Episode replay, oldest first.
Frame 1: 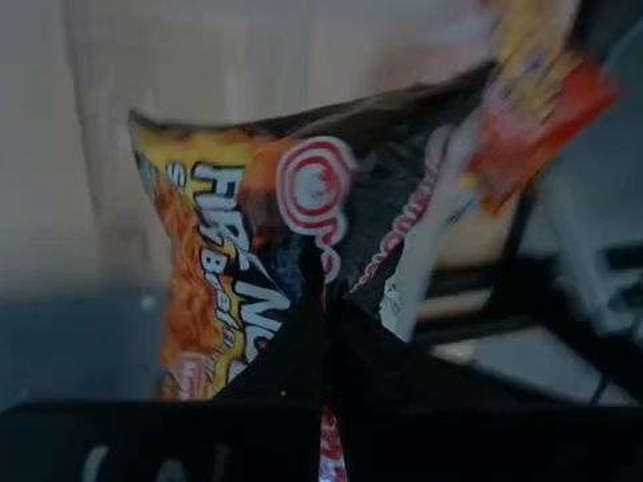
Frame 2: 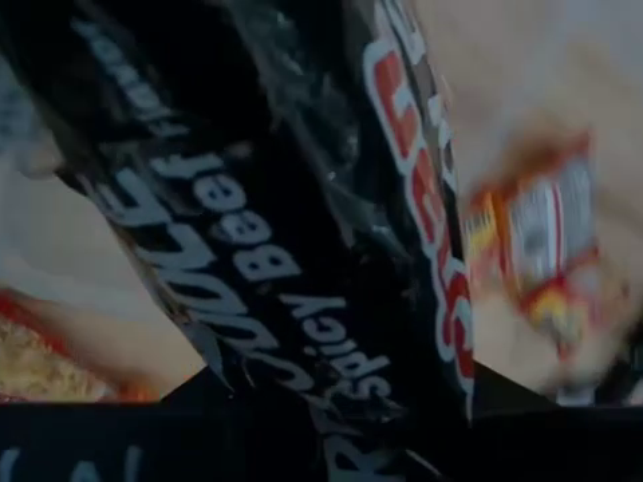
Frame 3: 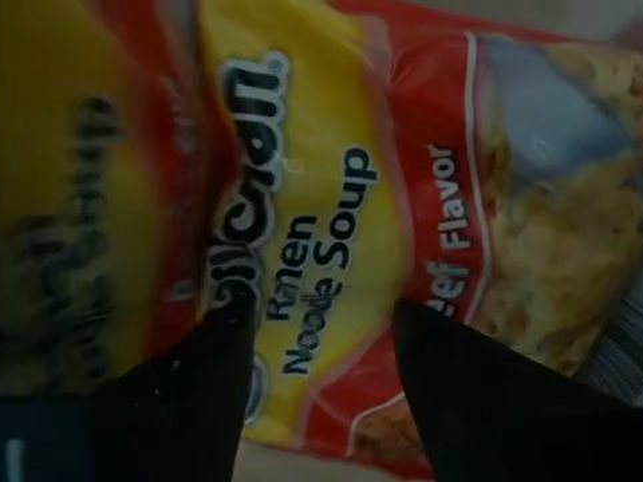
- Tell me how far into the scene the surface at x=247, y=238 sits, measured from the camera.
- 9.9 cm
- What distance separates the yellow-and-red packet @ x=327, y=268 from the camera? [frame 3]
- 10.3 cm
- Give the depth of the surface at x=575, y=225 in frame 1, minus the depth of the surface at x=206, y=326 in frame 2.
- 29.4 cm
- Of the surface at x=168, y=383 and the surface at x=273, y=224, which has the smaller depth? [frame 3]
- the surface at x=168, y=383
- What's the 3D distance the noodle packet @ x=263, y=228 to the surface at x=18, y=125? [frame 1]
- 20.3 cm
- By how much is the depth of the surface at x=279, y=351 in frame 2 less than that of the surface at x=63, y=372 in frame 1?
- 19.0 cm
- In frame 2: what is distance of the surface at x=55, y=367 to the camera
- 29.6 cm
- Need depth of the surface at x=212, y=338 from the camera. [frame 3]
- 7.8 cm
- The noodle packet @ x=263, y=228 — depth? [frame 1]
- 10.6 cm
